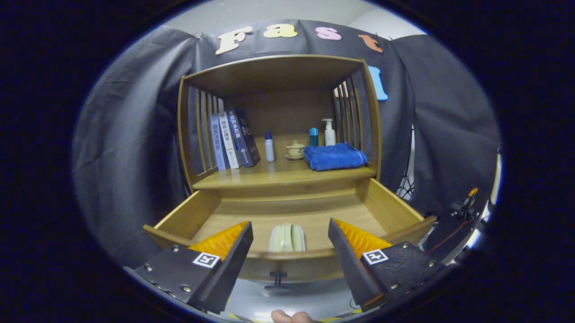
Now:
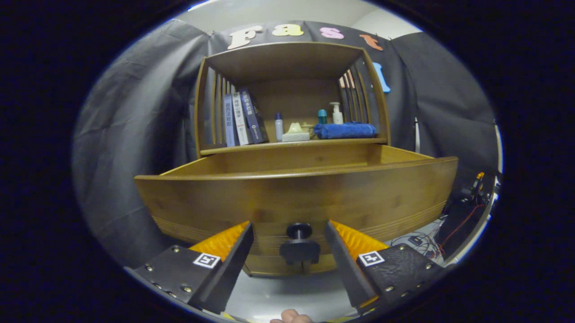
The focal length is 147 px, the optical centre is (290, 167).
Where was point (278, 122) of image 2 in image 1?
[268, 142]
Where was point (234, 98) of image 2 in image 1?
[221, 118]
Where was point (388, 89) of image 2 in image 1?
[385, 96]
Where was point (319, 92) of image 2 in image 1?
[311, 104]
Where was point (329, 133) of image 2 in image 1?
[318, 167]
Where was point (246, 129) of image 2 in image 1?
[236, 153]
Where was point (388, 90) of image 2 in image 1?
[385, 98]
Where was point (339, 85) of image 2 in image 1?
[333, 95]
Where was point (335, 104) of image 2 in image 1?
[327, 120]
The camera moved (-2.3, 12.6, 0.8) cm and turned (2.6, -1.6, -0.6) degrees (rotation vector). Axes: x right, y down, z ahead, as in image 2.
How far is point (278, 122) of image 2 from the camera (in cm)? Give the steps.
Match in image 1: (268, 142)
Lens distortion: too large to triangulate
Depth by eye ~ 59.9 cm
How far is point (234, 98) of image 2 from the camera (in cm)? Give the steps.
Match in image 1: (221, 118)
Lens distortion: too large to triangulate
Depth by eye ~ 49.9 cm
